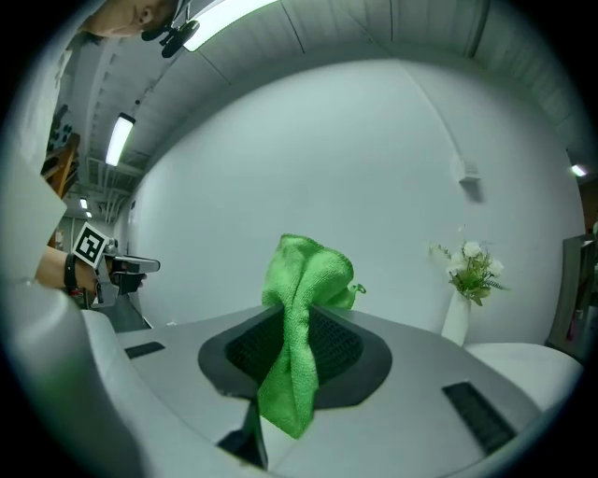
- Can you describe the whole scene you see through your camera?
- A green cloth hangs in the middle of the view, over the dark parts of a gripper, in front of a plain pale wall. To the right, white flowers with green leaves stand in a white vase. On the left, a person's arm with a dark wristband is near a handheld device with a black-and-white square marker, and long ceiling lights are on overhead.
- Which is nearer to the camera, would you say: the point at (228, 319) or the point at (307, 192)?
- the point at (307, 192)
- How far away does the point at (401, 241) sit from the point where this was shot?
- 39.2 cm
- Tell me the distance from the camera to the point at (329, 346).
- 7.4 cm
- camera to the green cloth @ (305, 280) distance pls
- 11.3 cm
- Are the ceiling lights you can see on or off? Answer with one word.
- On
